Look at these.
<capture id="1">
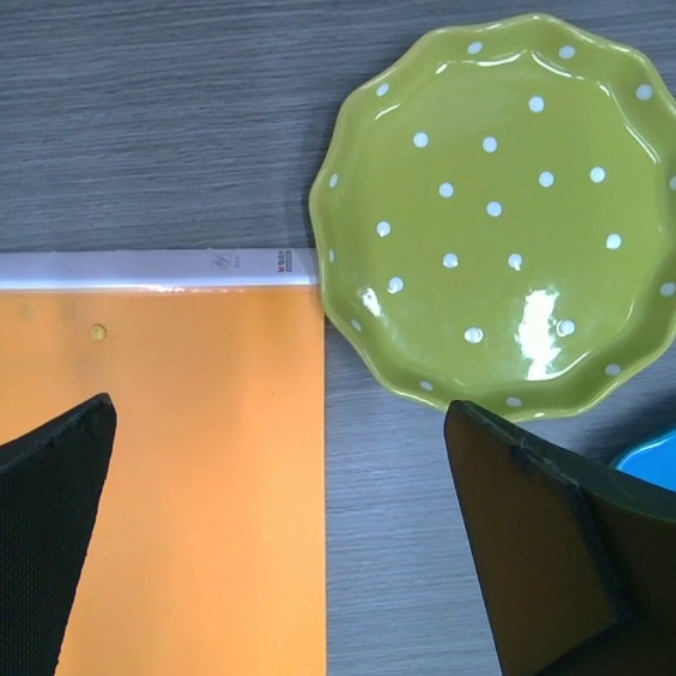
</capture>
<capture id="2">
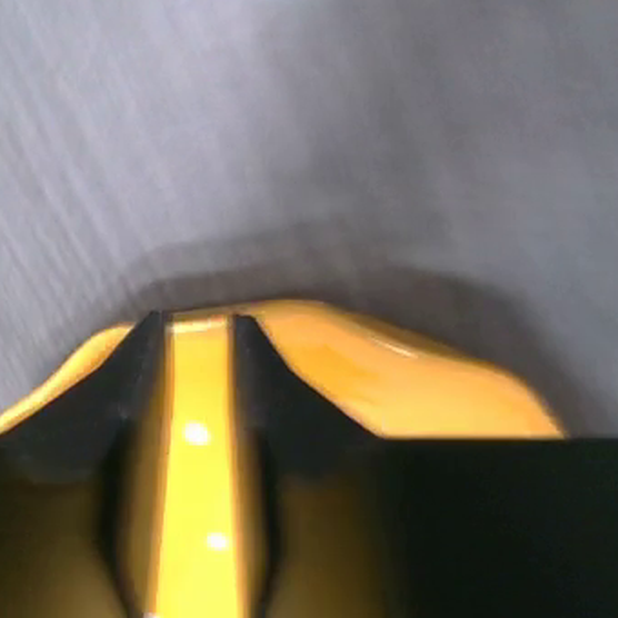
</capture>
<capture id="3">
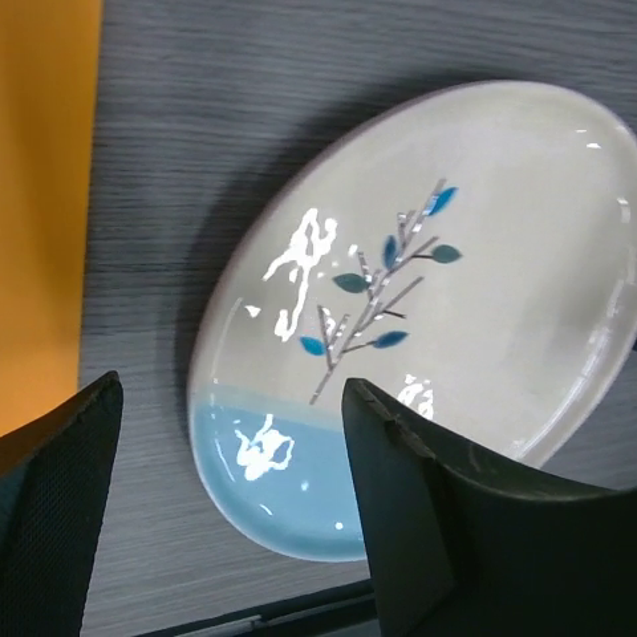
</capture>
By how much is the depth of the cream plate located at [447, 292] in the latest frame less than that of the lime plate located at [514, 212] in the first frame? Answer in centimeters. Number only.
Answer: 8.2
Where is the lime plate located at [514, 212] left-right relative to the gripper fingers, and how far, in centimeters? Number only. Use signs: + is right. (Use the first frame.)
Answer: 11.5
